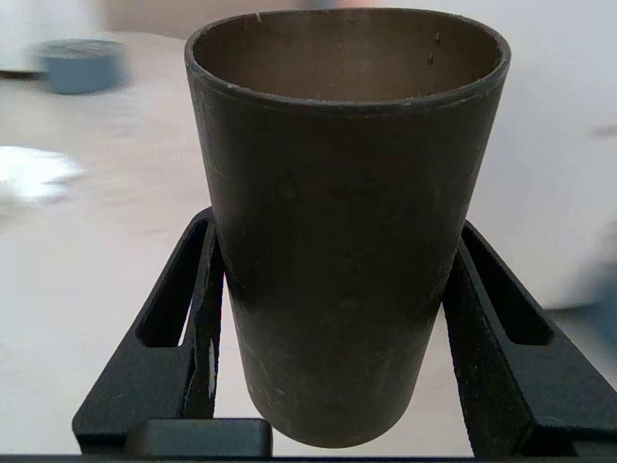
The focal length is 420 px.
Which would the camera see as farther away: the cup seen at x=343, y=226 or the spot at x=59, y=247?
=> the spot at x=59, y=247
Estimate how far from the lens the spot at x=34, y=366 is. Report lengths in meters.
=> Somewhere near 0.256 m.
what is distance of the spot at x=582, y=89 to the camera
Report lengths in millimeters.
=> Depth: 222 mm.
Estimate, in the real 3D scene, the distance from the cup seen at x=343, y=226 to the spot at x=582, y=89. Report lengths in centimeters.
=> They're about 21.2 cm apart.
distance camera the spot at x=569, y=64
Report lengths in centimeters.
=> Maybe 21.5 cm.
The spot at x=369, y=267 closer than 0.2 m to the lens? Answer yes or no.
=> Yes
